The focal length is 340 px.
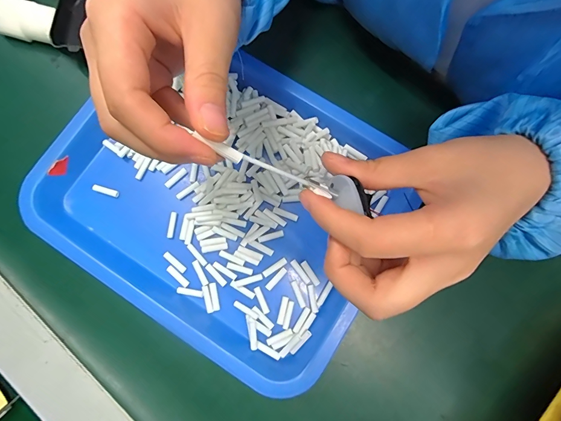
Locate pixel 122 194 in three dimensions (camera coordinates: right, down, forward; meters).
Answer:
(-0.140, -0.014, 0.297)

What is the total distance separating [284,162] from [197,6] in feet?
0.541

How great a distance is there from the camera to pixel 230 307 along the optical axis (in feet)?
0.924

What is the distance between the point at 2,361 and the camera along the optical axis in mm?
277

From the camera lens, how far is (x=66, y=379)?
0.277 meters

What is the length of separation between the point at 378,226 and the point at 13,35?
0.395 metres

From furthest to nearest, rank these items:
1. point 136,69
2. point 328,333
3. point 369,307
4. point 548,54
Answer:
point 328,333 → point 548,54 → point 369,307 → point 136,69

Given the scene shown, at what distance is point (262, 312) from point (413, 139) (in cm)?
20.2

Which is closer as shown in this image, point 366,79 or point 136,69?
point 136,69

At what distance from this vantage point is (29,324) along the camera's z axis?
0.283m

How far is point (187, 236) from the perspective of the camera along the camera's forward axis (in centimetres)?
29.0

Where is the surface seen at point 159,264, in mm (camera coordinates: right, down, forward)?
(-102, 46, 286)

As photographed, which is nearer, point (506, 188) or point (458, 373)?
point (506, 188)

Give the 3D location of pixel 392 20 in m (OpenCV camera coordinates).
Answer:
(0.084, -0.142, 0.251)

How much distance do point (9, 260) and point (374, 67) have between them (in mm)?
371

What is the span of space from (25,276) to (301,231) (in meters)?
0.238

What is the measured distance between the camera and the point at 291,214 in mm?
293

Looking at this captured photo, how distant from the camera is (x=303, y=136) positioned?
0.294 metres

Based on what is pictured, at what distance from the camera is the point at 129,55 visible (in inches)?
5.01

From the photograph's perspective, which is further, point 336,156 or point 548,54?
point 548,54

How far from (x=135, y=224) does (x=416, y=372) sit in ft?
0.888

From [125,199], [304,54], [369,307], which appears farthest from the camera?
[304,54]

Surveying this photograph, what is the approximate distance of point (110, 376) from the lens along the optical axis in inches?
10.75
